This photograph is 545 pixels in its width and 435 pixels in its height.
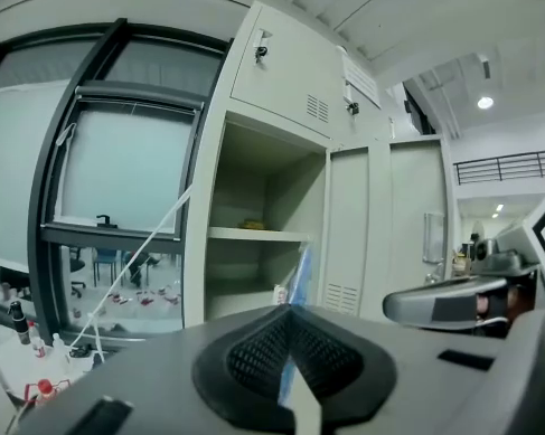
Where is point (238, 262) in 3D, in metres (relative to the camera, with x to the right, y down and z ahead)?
(-0.143, 0.188, 0.694)

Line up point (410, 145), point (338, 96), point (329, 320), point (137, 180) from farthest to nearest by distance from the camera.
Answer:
point (137, 180) > point (338, 96) > point (410, 145) > point (329, 320)

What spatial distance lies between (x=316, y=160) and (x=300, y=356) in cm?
45.4

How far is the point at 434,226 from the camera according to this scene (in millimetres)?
227

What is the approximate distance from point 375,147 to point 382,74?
1720mm

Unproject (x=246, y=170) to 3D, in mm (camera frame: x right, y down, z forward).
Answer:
(-107, -194, 683)

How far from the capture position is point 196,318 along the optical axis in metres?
0.242

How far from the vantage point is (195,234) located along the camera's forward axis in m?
0.251

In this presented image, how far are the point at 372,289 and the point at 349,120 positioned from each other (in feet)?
1.496

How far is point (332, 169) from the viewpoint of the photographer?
1.262 feet

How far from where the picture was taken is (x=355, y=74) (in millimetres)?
466

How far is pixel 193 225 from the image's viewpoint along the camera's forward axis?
0.819ft

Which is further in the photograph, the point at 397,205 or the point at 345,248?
the point at 345,248

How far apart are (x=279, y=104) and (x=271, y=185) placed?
39.9 cm

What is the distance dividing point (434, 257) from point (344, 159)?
0.283 meters

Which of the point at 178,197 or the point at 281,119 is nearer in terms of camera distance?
the point at 281,119

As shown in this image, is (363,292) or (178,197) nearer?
(363,292)

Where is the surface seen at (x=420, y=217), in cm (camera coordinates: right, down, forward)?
(27.2, -0.1, 24.7)

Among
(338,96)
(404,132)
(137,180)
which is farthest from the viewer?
(137,180)

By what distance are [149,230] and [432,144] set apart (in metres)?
1.180

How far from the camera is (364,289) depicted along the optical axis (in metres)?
0.293

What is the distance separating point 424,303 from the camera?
91mm

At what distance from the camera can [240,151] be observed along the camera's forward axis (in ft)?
1.579
